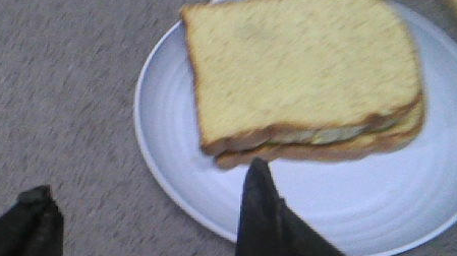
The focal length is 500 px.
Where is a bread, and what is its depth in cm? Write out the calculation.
Location: (305, 67)
Edges: (195, 81), (416, 56)
Apparent span = √((416 − 195)² + (81 − 56)²) = 222 px
Real span ≈ 13.7 cm
Distance = focal length × real span ÷ apparent span = 500 × 13.7 ÷ 222 = 30.9 cm
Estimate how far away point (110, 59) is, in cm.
41.6
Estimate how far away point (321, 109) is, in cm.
29.7
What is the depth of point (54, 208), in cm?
11.1
